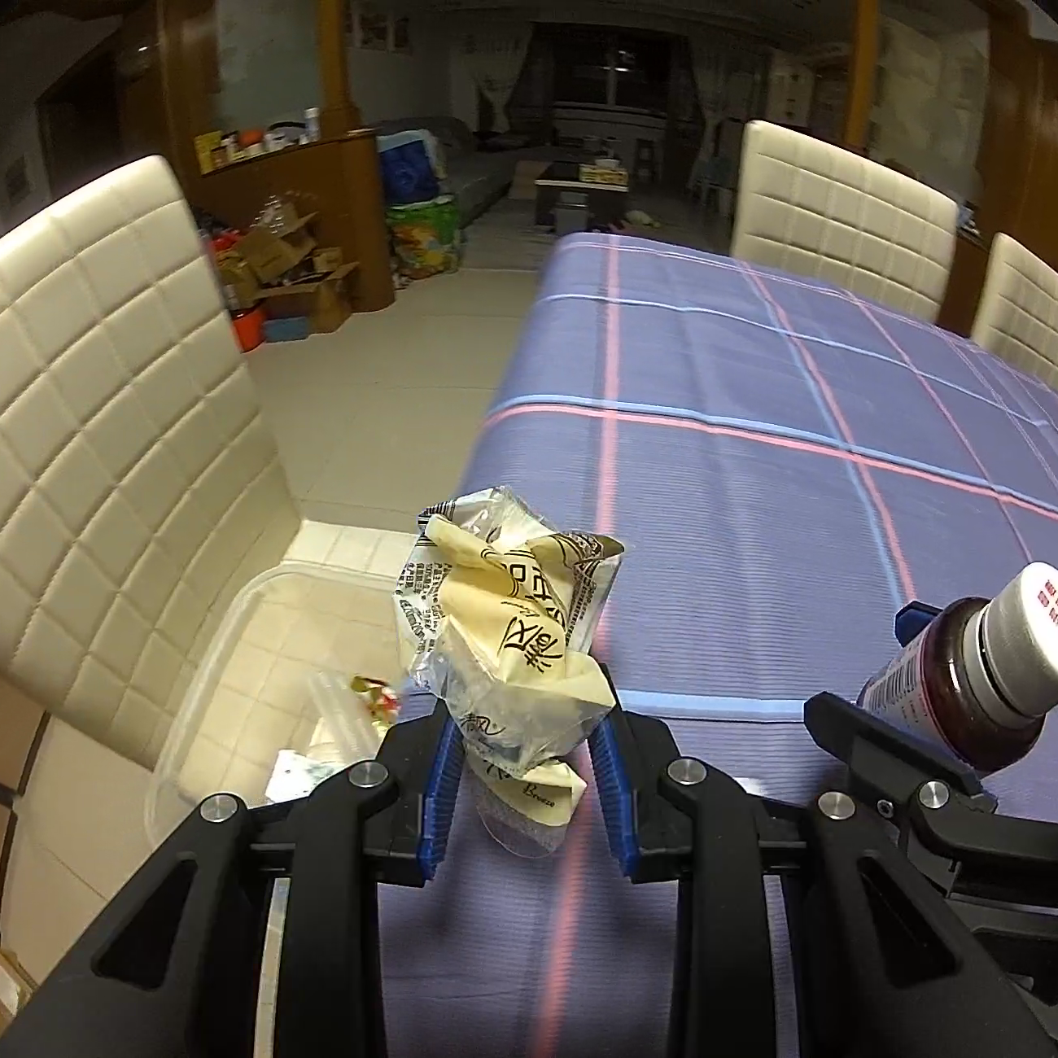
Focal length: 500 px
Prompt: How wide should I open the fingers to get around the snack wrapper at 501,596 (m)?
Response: 0.047 meters.

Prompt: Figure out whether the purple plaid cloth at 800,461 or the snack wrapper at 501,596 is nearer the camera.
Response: The snack wrapper.

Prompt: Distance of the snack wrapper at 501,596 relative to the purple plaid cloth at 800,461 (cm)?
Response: 22.7 centimeters.

